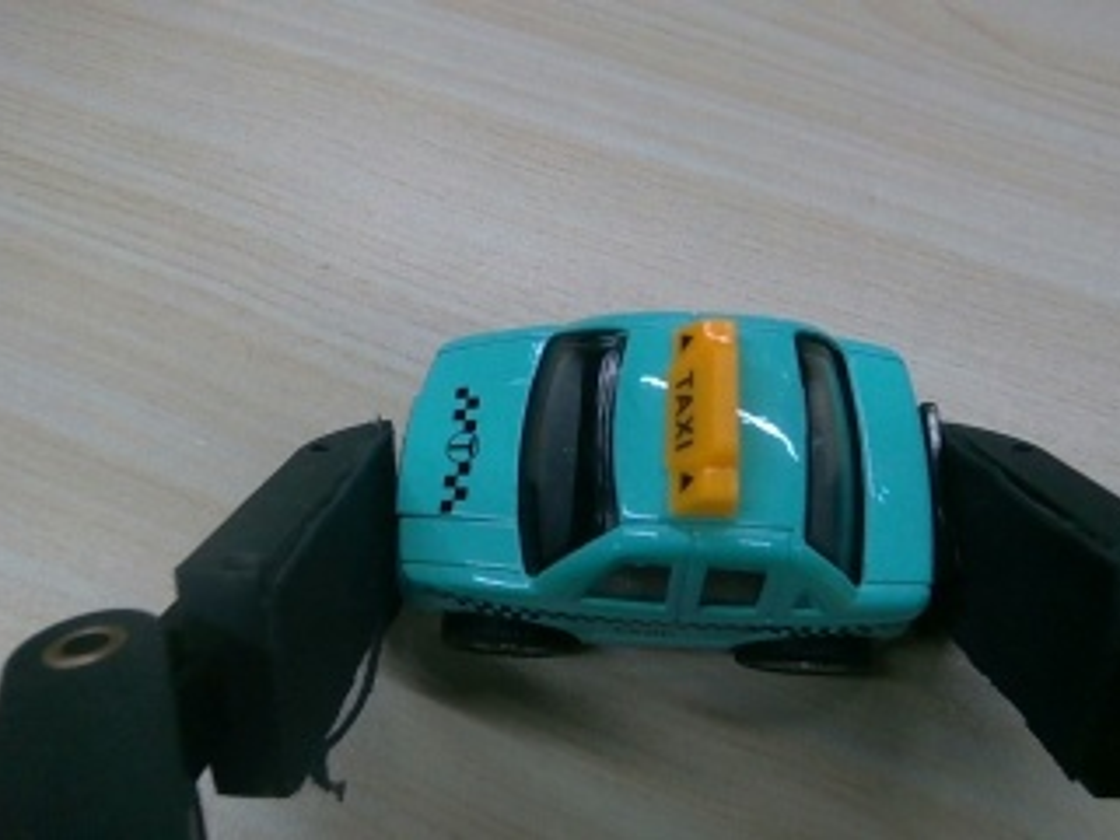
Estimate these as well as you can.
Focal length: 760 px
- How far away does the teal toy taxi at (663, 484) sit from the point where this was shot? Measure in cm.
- 7.0 cm
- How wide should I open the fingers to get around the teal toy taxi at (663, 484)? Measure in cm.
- 3.4 cm
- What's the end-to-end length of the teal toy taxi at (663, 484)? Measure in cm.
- 5.4 cm
